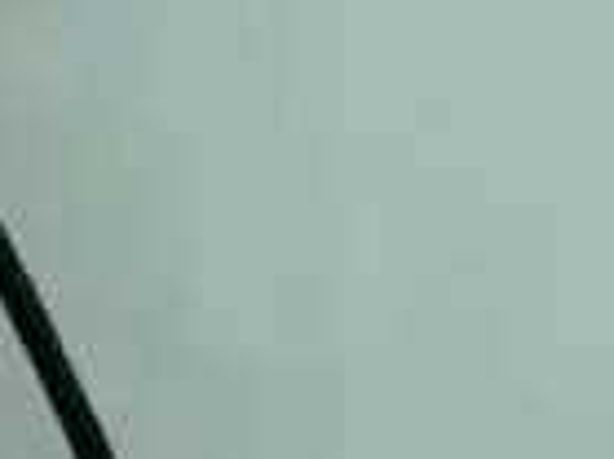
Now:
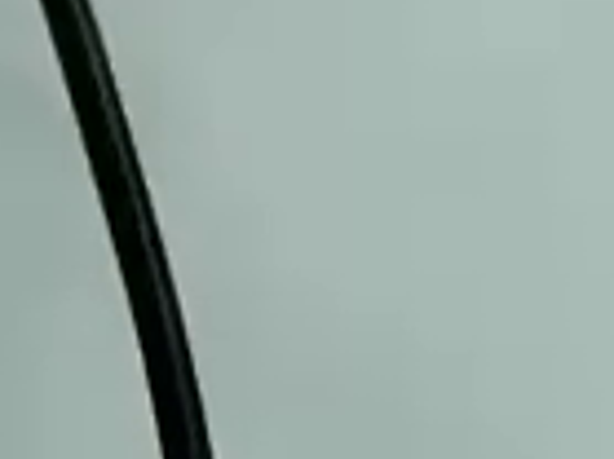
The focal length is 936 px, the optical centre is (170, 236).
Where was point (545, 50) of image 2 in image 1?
[516, 173]
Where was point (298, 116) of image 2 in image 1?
[297, 286]
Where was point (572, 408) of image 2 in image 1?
out of view
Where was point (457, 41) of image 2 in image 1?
[433, 183]
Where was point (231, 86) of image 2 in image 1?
[234, 268]
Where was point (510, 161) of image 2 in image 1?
[497, 287]
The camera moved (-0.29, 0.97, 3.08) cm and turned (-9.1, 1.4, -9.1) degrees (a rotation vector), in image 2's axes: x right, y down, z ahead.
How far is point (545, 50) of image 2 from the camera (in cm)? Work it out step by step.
Same point in image 1: (516, 173)
Lens distortion: too large to triangulate
Depth: about 35.0 cm
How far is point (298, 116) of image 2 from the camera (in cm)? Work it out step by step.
Same point in image 1: (297, 286)
Lens distortion: small
Without the rotation = (297, 286) rotated by (9.1, -1.4, 9.1) degrees = (276, 155)
Shift in y = 155 - 116 = 39 px
Pixels from centre = 155 - 236 = -81 px
Depth = (focal length * move down - pixels from centre * move ahead) / shift = (936 * 0.97 - (-81) * 3.08) / 39 = (907.92 - (-249.48)) / 39 = 1157.4 / 39 = 29.7 cm
